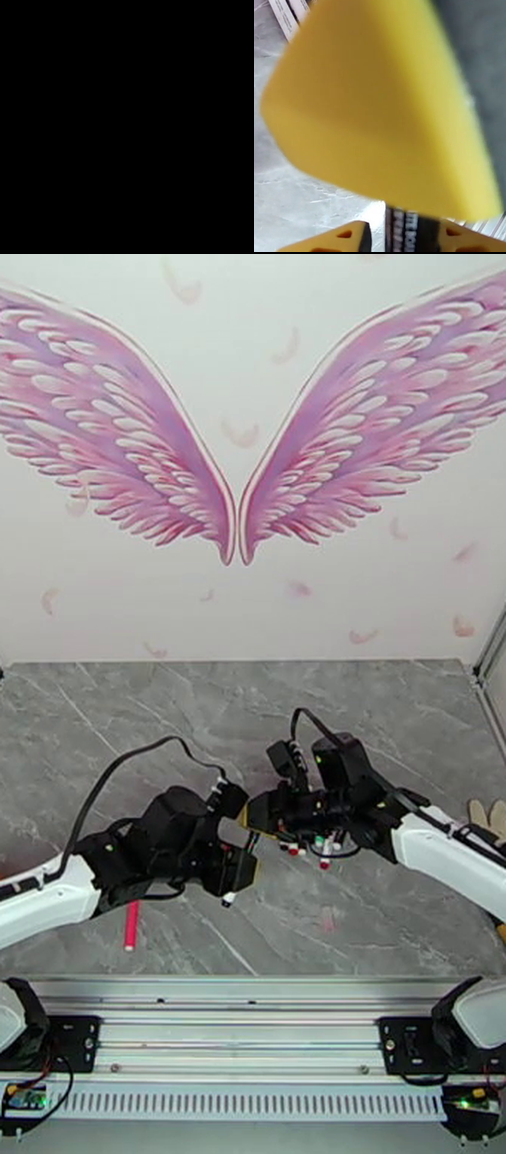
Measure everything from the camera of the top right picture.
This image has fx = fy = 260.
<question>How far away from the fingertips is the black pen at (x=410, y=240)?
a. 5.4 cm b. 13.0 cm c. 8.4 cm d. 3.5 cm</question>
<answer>d. 3.5 cm</answer>
